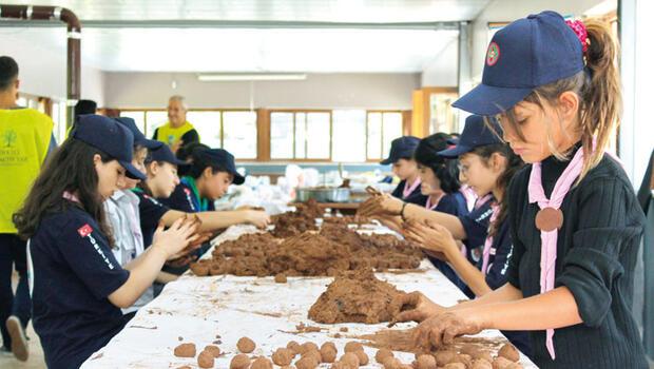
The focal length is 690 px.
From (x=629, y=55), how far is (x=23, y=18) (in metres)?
4.36

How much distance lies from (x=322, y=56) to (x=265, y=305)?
36.6ft

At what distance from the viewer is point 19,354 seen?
14.2ft

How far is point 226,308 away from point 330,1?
604cm

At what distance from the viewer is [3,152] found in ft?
14.4

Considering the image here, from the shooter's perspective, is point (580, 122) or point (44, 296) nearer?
point (580, 122)

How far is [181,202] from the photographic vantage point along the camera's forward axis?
425 cm

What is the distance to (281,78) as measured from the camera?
14977 mm

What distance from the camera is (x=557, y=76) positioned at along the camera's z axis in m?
1.42

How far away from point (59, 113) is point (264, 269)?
10.5m

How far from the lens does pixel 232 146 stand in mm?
15562

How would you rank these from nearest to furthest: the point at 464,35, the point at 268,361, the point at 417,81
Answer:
the point at 268,361, the point at 464,35, the point at 417,81

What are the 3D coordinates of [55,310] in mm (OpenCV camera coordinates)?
(-908, 422, 2303)

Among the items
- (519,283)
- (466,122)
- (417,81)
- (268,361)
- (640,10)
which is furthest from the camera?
(417,81)

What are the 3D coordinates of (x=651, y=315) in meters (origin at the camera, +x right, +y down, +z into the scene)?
(1.64, 0.67, 3.49)

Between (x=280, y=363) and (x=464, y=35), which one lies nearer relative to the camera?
(x=280, y=363)

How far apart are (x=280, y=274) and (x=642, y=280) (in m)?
2.10

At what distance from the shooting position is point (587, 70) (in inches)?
58.2

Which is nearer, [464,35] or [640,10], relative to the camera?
[640,10]

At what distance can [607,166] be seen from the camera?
149cm

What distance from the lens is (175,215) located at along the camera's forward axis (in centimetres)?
371

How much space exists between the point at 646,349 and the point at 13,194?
3.84 metres

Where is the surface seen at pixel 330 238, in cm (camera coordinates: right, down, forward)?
(2, 25, 322)
